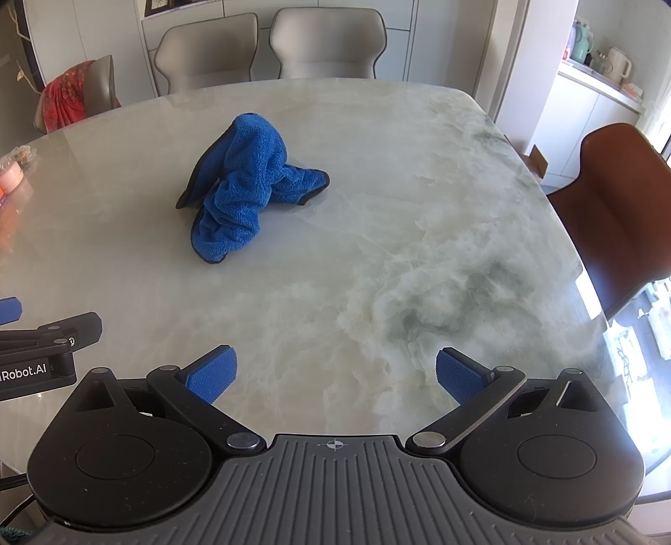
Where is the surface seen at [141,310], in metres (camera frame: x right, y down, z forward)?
(-0.226, 0.035, 0.311)

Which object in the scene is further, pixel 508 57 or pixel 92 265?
pixel 508 57

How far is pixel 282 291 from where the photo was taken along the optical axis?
1.083 ft

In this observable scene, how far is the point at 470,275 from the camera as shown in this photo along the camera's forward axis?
0.348 metres

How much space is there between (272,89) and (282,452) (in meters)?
0.770

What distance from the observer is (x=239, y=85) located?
0.659 metres

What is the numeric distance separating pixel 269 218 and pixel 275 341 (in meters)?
0.168

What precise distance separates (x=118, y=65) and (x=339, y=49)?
1.141 meters

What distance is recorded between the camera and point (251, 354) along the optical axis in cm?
29.0

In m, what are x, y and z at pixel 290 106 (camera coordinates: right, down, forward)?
(-0.099, -0.358, 0.574)

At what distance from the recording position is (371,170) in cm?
44.9

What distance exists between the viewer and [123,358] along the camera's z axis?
27.7 cm

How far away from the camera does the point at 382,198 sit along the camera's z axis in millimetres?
414

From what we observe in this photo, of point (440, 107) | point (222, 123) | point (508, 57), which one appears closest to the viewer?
point (222, 123)

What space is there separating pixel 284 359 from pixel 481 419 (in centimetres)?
24.4

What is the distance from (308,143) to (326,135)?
4.1 cm

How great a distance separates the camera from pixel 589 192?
683 millimetres

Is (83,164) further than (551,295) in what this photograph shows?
Yes

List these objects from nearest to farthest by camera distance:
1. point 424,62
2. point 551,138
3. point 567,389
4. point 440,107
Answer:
point 567,389
point 440,107
point 424,62
point 551,138

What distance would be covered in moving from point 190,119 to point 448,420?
712 mm

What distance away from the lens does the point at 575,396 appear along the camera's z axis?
7.1 centimetres

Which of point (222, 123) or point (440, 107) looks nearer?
point (222, 123)

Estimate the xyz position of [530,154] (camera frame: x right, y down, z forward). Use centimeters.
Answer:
(107.5, -70.5, 142.1)
